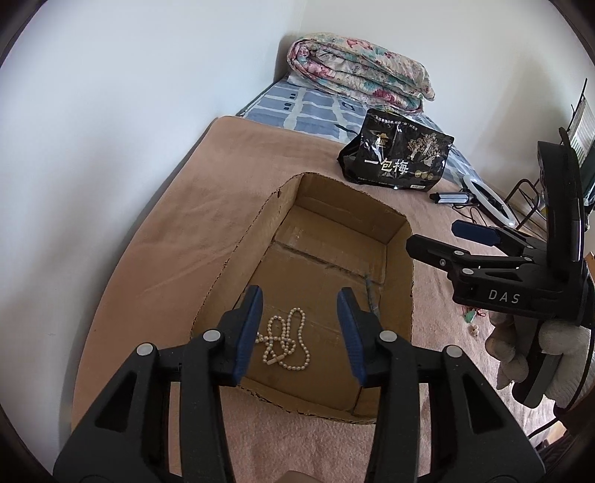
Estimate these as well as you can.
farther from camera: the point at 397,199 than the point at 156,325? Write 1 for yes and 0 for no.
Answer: 1
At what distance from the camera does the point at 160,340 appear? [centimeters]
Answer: Around 18.1 cm.
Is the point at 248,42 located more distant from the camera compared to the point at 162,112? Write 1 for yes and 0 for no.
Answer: 1
